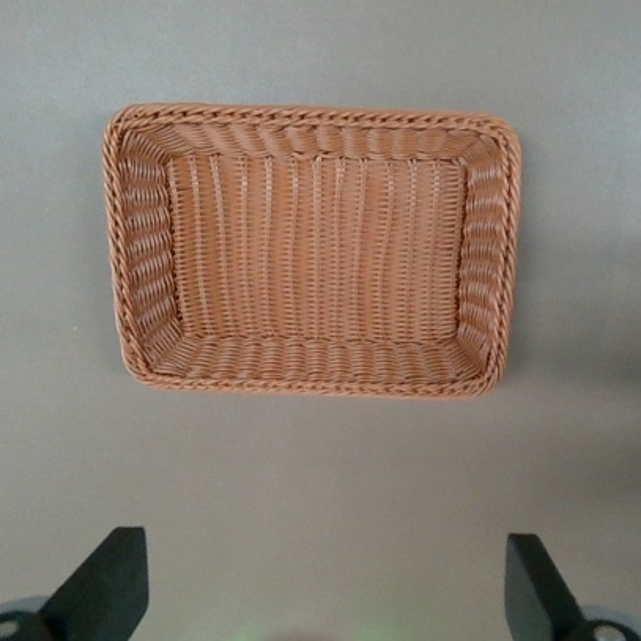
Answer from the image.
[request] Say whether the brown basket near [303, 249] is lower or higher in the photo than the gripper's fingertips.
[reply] higher
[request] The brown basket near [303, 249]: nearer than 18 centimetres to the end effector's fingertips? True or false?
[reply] false
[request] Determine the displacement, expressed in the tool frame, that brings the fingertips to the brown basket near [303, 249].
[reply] left 5.0 centimetres; up 10.7 centimetres; forward 42.7 centimetres
